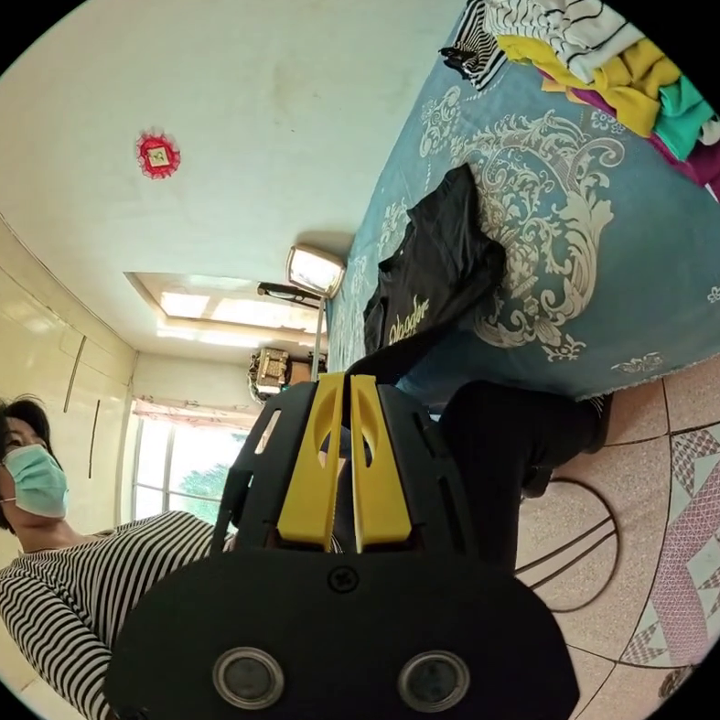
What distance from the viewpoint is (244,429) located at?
10.234 ft

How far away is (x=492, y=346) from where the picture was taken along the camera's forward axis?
31.8cm

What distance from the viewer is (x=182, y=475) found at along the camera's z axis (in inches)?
116.09

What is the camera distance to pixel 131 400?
2852 mm

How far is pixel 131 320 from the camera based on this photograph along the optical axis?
2.233 meters

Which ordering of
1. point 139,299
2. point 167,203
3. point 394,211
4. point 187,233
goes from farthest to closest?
1. point 139,299
2. point 187,233
3. point 167,203
4. point 394,211

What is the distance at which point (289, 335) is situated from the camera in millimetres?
2698

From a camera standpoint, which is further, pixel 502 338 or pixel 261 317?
pixel 261 317

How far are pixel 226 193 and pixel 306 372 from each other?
2.227 meters

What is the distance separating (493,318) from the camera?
1.010 feet

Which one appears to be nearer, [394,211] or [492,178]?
[492,178]

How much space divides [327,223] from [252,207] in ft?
1.324

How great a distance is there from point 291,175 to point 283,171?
0.041 m

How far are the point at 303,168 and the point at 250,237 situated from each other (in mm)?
571

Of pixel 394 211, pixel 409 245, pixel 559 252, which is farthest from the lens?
pixel 394 211

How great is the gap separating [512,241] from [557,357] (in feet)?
0.515

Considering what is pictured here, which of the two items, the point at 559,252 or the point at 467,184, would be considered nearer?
the point at 559,252

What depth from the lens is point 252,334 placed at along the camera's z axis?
8.547 feet

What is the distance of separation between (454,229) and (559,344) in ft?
0.908

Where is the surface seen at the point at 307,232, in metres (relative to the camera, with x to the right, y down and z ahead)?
(-0.281, -0.711, 1.321)

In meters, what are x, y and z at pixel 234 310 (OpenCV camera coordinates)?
(-1.203, -0.495, 2.281)

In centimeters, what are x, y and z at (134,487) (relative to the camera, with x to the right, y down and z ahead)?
(-348.4, 189.3, 266.7)

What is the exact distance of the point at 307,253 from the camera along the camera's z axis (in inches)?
54.92
